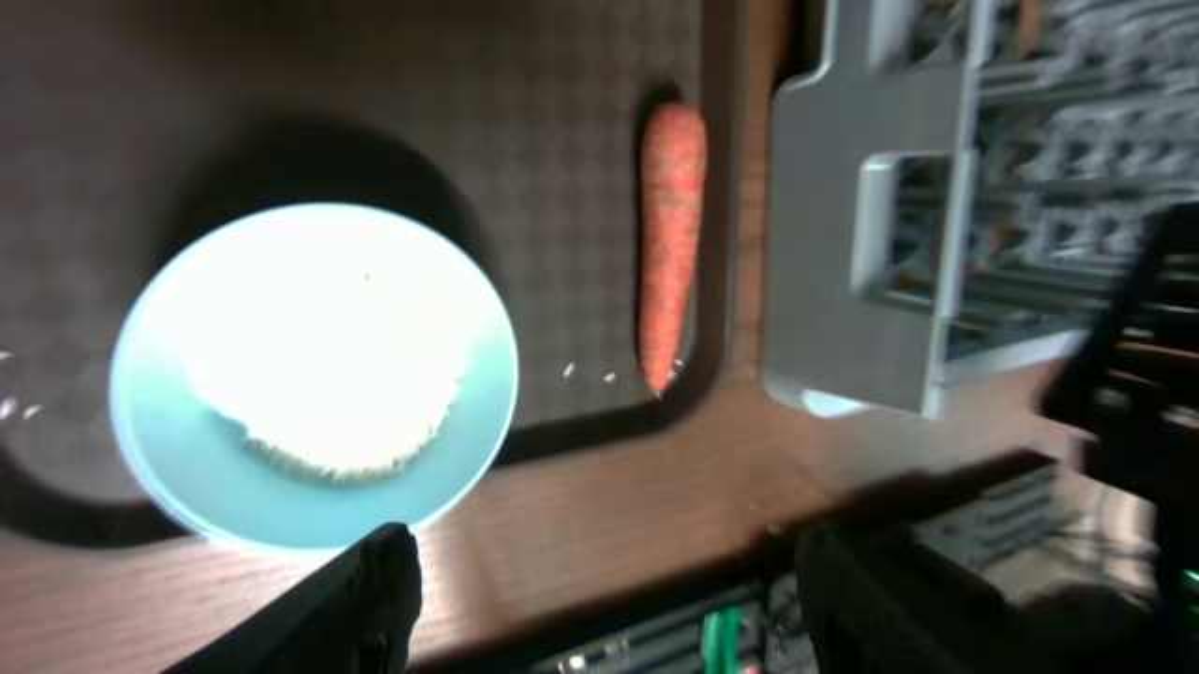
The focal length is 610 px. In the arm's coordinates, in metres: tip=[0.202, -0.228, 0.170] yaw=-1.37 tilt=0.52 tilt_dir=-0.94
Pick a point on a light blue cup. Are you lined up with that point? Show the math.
Light blue cup: pixel (231, 497)
Where the gripper would land: (405, 330)
Error right in the picture: about -0.064 m
Error up in the picture: about -0.046 m
Picture right, in the arm's axes = (cos(yaw), sin(yaw)) = (cos(-1.37), sin(-1.37)) = (0.199, -0.980)
Picture up, in the arm's axes = (-sin(yaw), cos(yaw)) = (0.980, 0.199)
Move = error right * picture right + error up * picture up = -0.064 * (0.199, -0.980) + (-0.046) * (0.980, 0.199) = (-0.058, 0.054) m
Target = tip + move = (0.202, -0.228) + (-0.058, 0.054) = (0.144, -0.174) m
Length of the move = sqrt((-0.058)^2 + 0.054^2) = 0.079 m
Lined up (within 0.02 m)? 0.079 >= 0.02, so no
